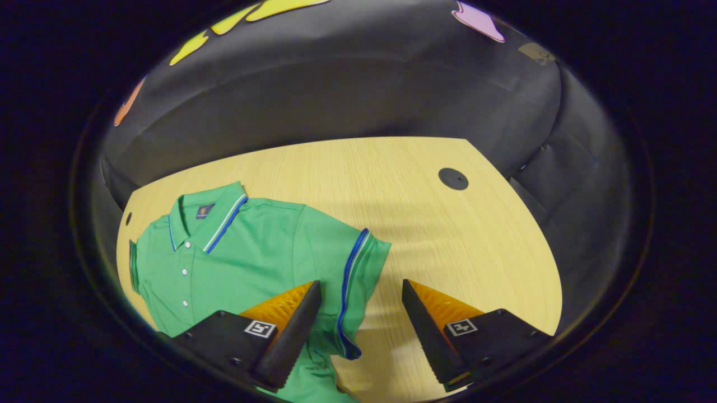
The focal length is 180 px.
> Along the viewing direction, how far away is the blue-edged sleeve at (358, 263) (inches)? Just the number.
6.8
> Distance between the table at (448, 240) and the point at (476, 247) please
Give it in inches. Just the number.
1.6
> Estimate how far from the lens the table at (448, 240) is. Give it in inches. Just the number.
7.4
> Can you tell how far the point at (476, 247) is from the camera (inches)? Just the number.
7.1
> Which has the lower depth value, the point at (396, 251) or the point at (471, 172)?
point at (396, 251)
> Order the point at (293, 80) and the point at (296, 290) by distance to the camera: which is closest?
point at (296, 290)
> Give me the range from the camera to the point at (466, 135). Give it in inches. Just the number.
13.9
